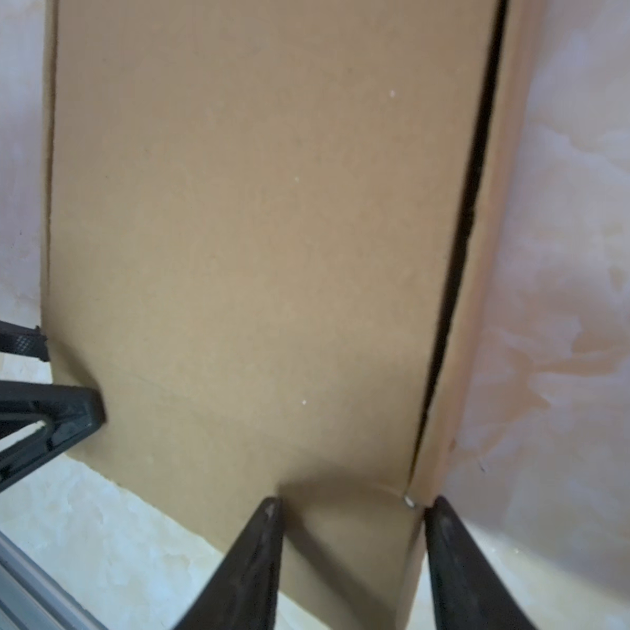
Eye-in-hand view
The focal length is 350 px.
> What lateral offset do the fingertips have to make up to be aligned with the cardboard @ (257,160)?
0.023 meters left
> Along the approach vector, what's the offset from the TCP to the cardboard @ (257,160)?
around 0.040 meters
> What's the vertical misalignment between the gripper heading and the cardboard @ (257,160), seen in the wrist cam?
0.080 meters up
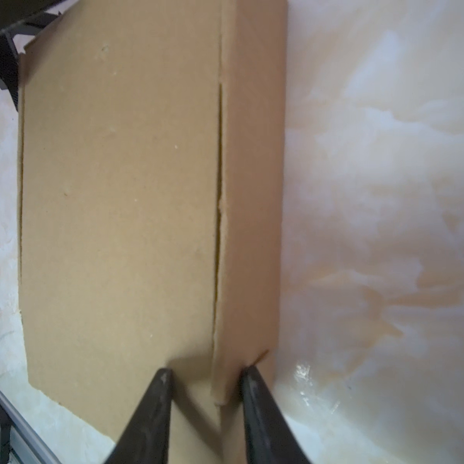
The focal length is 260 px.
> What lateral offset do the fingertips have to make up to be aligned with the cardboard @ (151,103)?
0.019 meters left
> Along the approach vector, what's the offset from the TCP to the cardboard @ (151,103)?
around 0.047 meters
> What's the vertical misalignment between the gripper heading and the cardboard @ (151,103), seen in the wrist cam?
0.084 meters up
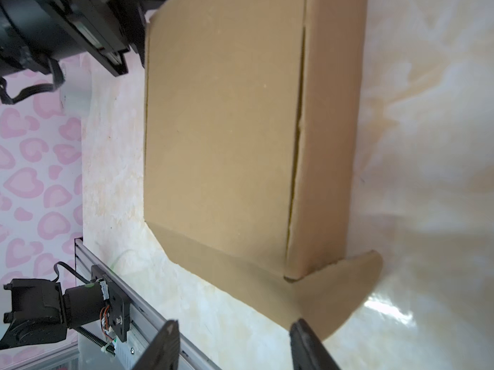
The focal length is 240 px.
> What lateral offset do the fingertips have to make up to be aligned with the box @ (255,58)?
0.012 meters right
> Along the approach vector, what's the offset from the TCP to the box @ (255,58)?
around 0.067 meters
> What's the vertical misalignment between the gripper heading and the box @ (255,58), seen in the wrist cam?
0.092 meters up
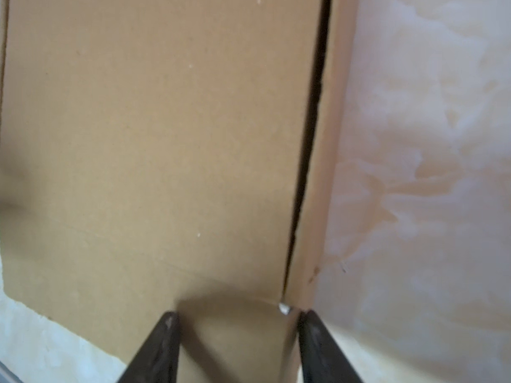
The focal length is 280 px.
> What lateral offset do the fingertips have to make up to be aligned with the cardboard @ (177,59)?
0.018 meters left
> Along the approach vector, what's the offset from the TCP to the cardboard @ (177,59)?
around 0.035 meters
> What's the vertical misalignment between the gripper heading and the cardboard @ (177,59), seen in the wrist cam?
0.075 meters up
